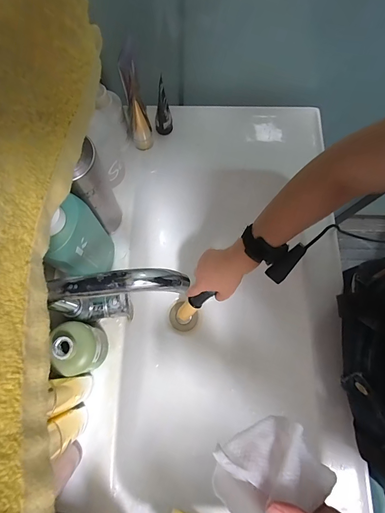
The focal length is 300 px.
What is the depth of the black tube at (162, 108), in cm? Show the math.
Opposite edges: (161, 74), (167, 135)
Real span ≈ 11.0 cm
Span in the image = √((167 - 161)² + (135 - 74)²) = 61 px
Depth = focal length × real span / span in the image = 300 × 11.0 / 61 = 54.1 cm
